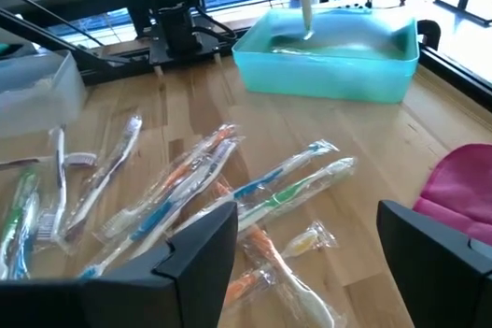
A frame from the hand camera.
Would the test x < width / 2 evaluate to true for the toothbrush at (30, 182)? yes
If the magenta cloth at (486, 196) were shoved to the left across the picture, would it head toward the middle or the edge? the middle
